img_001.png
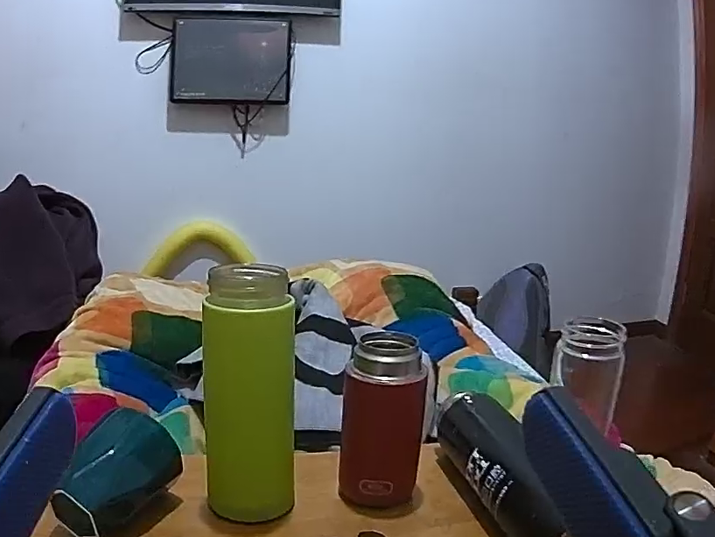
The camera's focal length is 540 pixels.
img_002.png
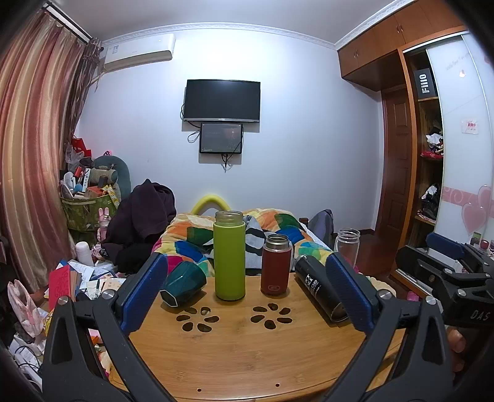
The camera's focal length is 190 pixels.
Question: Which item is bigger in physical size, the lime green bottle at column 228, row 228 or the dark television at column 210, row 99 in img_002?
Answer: dark television

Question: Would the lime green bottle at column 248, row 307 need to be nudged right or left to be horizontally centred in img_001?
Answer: right

